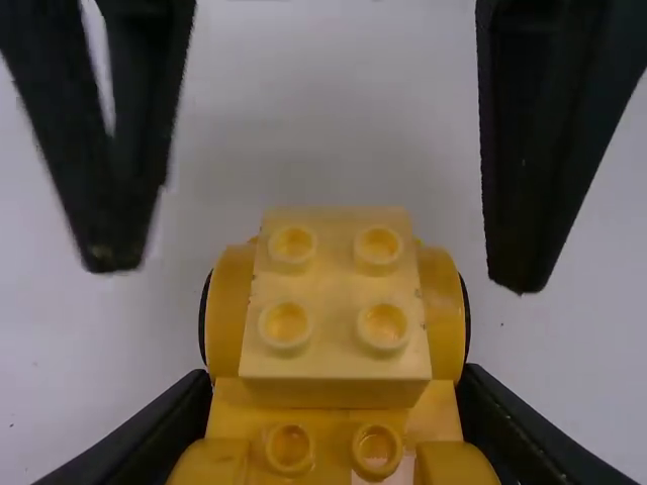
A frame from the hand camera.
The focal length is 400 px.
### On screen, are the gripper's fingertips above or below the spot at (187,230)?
Below

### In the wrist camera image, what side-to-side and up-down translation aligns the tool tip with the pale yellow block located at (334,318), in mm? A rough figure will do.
Left: 0 mm, then up: 32 mm

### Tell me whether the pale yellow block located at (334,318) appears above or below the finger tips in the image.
Above

